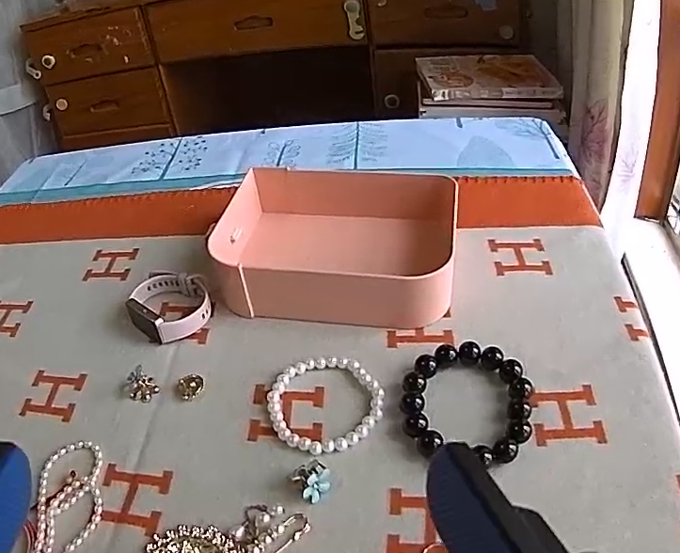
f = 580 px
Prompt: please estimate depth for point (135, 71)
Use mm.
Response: 1258 millimetres

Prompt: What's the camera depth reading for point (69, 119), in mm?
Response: 1353 millimetres

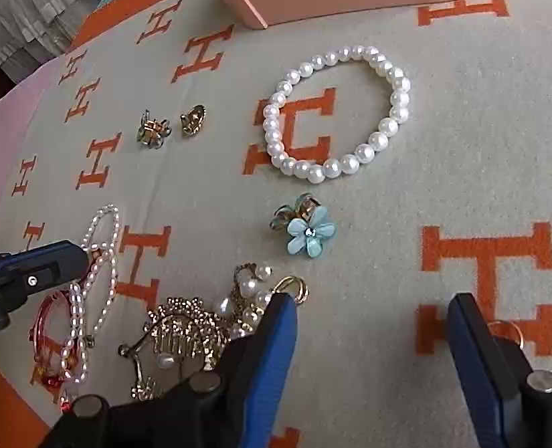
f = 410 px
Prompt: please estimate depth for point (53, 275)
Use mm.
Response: 204 millimetres

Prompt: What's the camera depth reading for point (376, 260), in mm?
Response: 145 millimetres

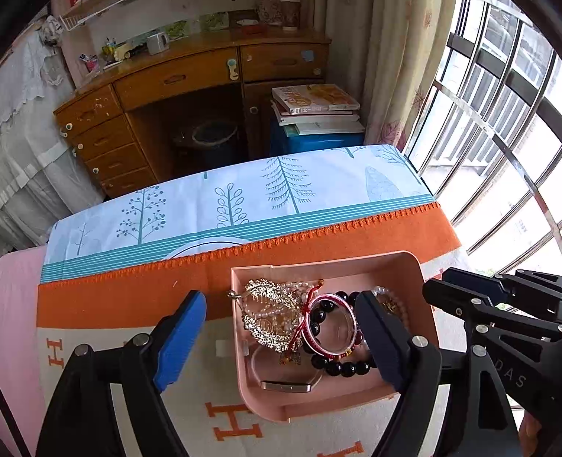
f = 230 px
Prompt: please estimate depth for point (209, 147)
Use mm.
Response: 1019 millimetres

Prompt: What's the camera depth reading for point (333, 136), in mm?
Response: 674 millimetres

